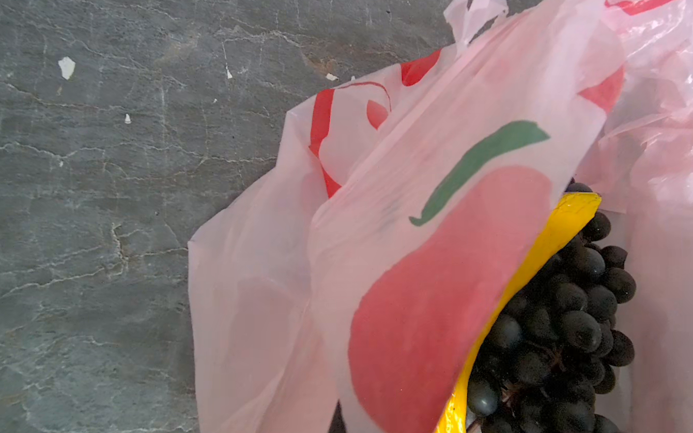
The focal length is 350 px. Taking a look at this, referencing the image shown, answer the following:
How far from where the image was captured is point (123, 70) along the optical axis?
17.6 centimetres

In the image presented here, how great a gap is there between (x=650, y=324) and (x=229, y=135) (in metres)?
0.249

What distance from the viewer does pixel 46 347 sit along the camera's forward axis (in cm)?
15.0

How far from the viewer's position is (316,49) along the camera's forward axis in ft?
0.686

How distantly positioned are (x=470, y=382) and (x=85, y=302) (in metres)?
0.183

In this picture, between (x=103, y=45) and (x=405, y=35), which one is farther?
(x=405, y=35)

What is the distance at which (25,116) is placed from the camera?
0.161m

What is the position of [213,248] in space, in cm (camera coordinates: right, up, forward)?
(-6.3, -1.4, 17.2)

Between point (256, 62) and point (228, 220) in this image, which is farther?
point (256, 62)

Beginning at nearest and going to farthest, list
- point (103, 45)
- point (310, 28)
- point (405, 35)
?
point (103, 45) → point (310, 28) → point (405, 35)

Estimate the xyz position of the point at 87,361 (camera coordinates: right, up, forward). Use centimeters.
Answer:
(-10.6, -5.6, 15.3)

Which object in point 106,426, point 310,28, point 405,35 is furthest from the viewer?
point 405,35

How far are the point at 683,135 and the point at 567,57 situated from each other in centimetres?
17.2

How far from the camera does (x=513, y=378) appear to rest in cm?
17.8

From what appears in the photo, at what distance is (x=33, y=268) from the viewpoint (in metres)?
0.153

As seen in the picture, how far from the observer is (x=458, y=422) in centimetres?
16.5

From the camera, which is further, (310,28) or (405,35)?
(405,35)

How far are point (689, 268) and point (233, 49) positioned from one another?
273 millimetres

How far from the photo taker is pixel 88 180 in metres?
0.164

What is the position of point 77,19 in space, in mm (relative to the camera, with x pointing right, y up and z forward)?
(-131, 91, 174)

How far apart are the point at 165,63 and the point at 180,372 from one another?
0.142m

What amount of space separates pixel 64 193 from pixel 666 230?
0.309 m

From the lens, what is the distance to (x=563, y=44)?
7.7cm
